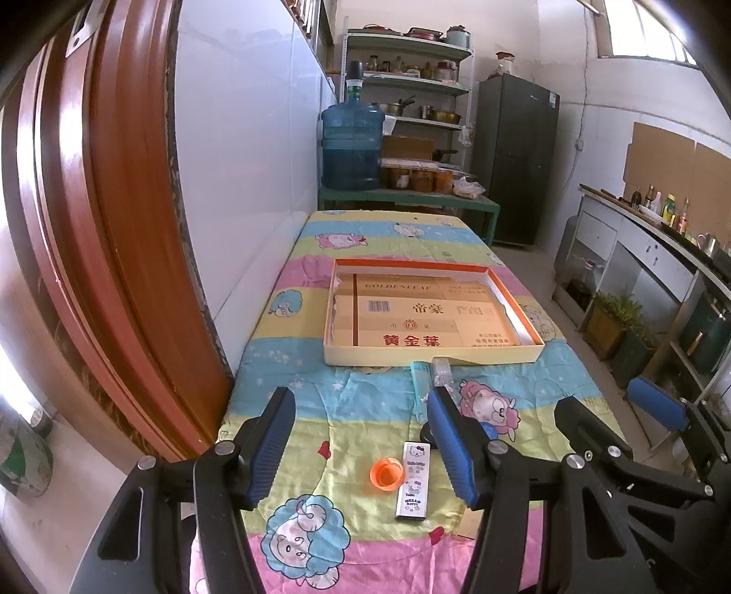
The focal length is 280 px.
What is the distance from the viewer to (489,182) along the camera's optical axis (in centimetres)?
181.9

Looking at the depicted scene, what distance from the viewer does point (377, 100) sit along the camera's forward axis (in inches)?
71.43

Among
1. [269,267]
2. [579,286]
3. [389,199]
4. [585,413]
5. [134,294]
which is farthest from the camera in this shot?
[579,286]

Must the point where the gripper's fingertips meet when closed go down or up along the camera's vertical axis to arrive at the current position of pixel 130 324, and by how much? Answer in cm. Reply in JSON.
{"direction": "up", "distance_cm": 3.1}

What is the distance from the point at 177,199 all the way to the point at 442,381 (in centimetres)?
32.0

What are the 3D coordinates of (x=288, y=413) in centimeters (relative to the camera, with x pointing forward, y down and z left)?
(10.8, 3.8, 3.0)

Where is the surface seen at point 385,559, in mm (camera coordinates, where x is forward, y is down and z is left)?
(164, 194, -19)

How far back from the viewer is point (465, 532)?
178mm

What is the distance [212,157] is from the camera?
226 mm

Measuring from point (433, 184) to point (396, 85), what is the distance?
1407 millimetres

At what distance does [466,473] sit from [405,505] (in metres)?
0.171

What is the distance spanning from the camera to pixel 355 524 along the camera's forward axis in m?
0.190

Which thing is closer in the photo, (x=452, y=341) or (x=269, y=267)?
(x=452, y=341)

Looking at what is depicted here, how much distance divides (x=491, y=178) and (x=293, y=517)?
2285 mm

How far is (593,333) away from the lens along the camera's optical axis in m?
1.106

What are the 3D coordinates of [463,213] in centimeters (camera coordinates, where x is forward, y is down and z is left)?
(236.6, -98.7, -94.0)

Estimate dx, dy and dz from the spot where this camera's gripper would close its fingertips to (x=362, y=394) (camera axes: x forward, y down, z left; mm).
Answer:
(173, 48, 0)

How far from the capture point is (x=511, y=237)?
2098mm

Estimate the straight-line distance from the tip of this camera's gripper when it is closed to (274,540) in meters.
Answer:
0.169

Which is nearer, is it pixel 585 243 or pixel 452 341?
pixel 452 341

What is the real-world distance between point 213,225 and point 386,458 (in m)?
0.294

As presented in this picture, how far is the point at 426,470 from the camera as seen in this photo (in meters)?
0.224

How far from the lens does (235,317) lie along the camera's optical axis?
1.075 ft

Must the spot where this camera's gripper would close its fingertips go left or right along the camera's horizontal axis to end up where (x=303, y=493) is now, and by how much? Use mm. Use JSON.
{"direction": "left", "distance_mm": 51}

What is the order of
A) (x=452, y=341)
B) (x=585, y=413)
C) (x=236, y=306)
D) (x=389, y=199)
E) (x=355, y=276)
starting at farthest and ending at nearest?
1. (x=389, y=199)
2. (x=355, y=276)
3. (x=452, y=341)
4. (x=236, y=306)
5. (x=585, y=413)

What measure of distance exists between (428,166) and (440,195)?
0.473 feet

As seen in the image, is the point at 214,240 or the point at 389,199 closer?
the point at 214,240
